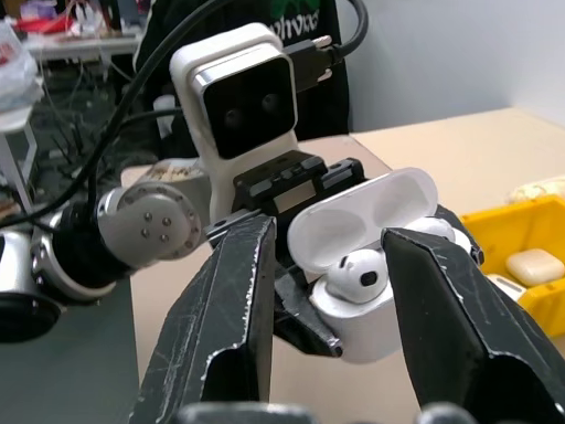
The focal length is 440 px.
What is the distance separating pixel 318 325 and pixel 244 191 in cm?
6.9

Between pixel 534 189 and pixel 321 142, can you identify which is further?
pixel 321 142

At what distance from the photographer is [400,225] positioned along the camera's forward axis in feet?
0.57

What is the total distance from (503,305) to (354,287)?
0.08 metres

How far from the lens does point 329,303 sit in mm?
150

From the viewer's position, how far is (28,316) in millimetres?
290

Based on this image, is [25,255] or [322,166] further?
[25,255]

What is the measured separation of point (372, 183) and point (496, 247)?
31.4cm

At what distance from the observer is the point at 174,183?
274 mm

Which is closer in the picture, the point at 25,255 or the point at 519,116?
the point at 25,255

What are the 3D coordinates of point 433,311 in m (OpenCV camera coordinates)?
(0.025, 0.017, 0.072)

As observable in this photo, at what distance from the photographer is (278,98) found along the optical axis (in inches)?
7.34

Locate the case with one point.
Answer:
(363, 328)

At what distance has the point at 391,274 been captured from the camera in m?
0.10

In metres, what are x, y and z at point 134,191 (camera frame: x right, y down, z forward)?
(-0.093, -0.013, 0.278)

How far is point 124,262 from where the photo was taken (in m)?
0.29

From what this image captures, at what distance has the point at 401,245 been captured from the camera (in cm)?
8.8
